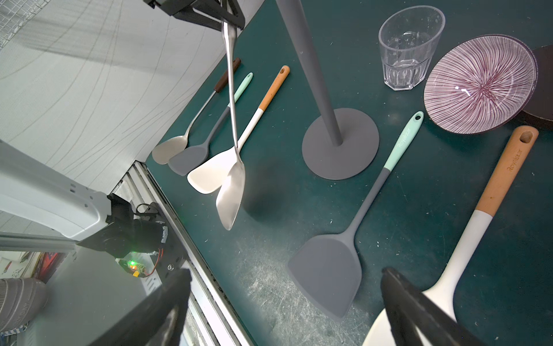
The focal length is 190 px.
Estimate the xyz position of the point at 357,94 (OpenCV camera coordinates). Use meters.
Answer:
(0.149, -0.141, 0.394)

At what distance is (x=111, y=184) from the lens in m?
0.619

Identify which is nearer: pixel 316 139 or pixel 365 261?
pixel 365 261

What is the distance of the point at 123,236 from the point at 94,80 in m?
0.397

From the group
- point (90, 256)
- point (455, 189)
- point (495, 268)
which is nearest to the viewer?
point (495, 268)

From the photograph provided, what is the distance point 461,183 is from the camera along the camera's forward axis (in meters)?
0.272

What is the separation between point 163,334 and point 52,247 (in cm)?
80.7

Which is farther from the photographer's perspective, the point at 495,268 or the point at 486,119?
the point at 486,119

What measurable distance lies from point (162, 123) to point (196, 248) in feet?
1.403

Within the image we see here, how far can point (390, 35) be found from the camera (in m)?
0.316

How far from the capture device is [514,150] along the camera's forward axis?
0.248m

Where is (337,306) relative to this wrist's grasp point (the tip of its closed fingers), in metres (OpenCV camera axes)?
(0.074, 0.126, 0.172)

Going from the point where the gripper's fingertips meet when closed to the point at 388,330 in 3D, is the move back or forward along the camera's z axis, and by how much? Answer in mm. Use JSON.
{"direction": "forward", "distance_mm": 123}

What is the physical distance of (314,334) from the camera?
0.910ft

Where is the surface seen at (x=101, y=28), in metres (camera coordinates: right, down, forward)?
(-0.433, -0.311, 0.460)

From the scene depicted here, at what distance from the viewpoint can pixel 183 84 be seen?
0.627m

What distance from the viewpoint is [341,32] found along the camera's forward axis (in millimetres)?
478

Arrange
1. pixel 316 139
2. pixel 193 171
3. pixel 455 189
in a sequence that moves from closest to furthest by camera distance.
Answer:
1. pixel 455 189
2. pixel 316 139
3. pixel 193 171

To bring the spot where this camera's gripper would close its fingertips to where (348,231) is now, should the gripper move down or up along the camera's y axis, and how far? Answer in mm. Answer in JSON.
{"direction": "down", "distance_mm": 39}

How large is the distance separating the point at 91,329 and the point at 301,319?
0.514 meters

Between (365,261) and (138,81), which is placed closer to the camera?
(365,261)

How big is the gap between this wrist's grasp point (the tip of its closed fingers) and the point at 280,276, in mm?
257

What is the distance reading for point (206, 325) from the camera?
1.129ft

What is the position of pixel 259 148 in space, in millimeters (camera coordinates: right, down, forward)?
(-55, -43, 444)

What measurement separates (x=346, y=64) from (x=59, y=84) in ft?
2.180

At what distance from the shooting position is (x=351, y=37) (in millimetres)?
457

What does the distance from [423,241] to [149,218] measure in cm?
56.4
